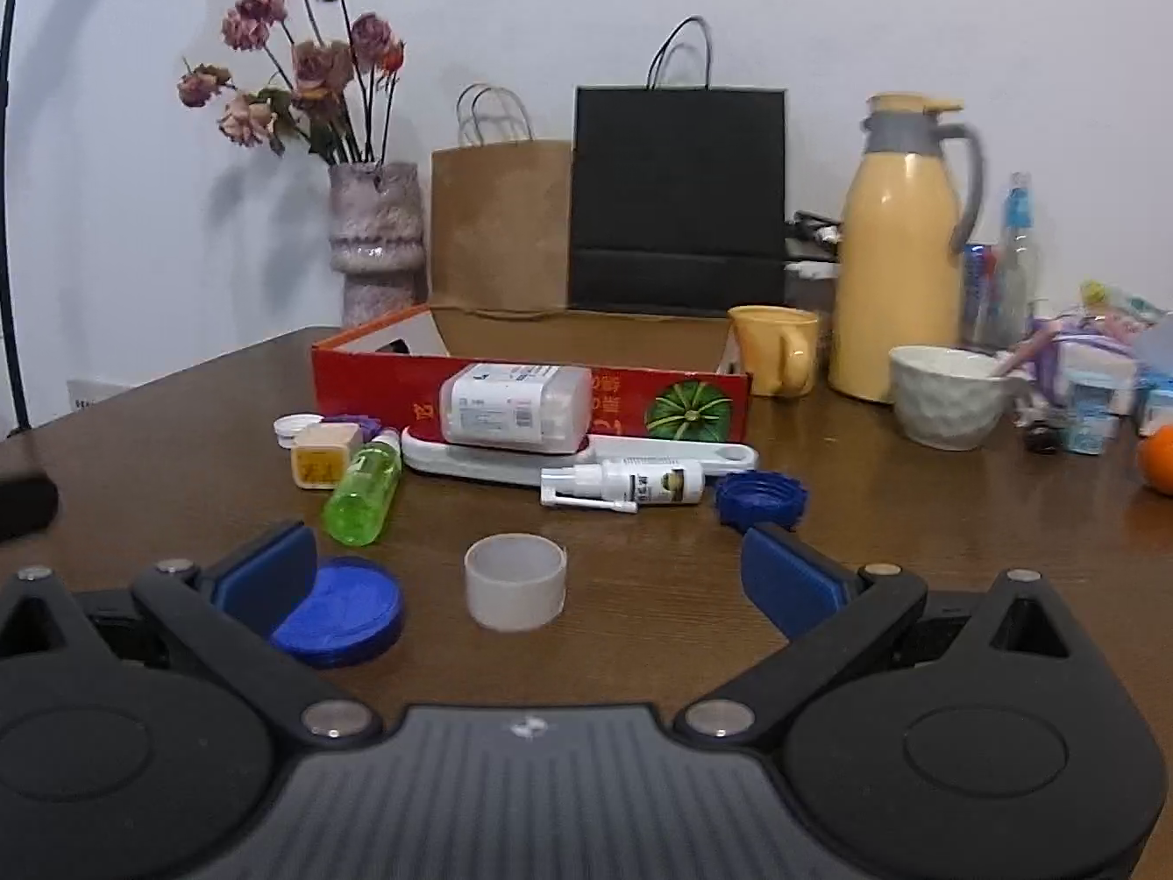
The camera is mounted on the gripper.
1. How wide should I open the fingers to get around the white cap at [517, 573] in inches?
1.7
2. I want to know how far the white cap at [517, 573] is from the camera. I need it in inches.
11.4
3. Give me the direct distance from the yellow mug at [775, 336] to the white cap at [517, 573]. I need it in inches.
15.8
